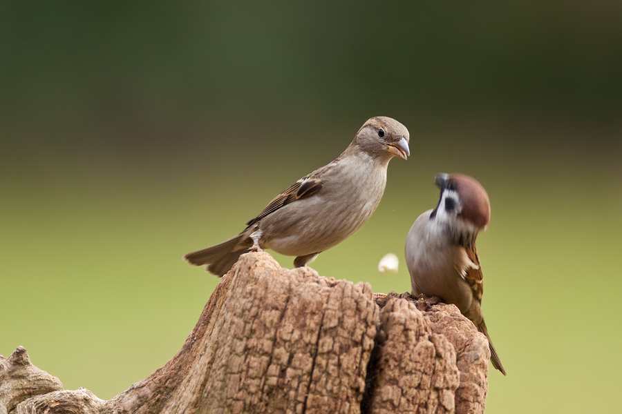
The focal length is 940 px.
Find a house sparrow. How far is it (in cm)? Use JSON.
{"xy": [318, 201], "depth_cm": 52.3}
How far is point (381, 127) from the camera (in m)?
0.530
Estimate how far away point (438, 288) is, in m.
0.456
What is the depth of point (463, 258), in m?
0.447
